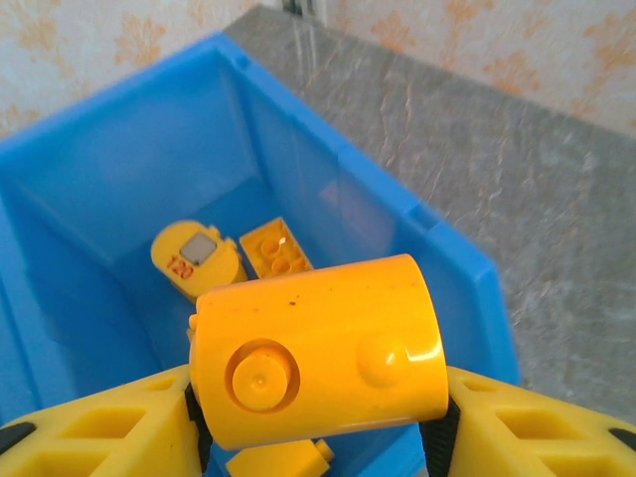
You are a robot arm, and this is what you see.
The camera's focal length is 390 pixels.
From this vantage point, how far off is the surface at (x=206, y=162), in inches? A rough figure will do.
Close to 10 inches.
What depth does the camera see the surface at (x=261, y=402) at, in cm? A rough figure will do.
Somewhere near 7 centimeters.
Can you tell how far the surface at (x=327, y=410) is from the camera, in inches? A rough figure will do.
It's roughly 3 inches from the lens.
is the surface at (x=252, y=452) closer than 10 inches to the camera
Yes.
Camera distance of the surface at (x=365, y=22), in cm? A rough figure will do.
About 46 centimeters.
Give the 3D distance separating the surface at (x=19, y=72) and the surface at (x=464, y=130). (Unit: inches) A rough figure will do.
Estimated: 14 inches.
